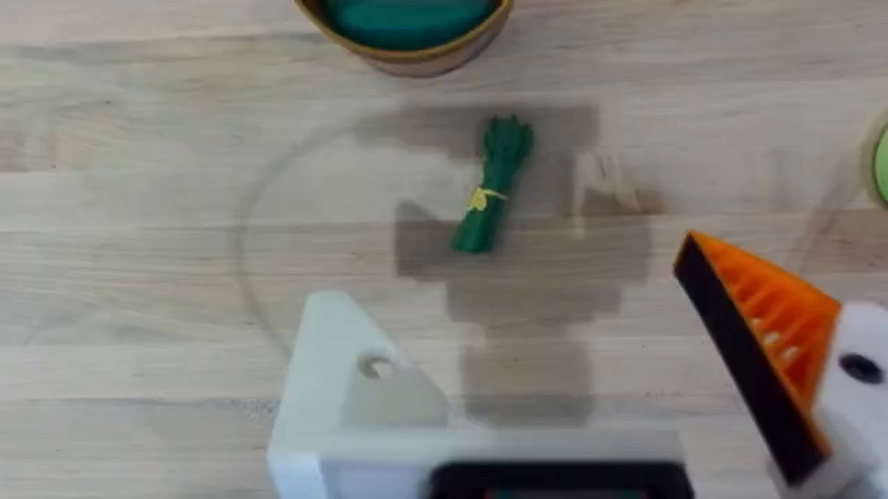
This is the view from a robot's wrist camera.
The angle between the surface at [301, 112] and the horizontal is 0°.
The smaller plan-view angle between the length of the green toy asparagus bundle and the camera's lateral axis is 73°.
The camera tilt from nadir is 3°.
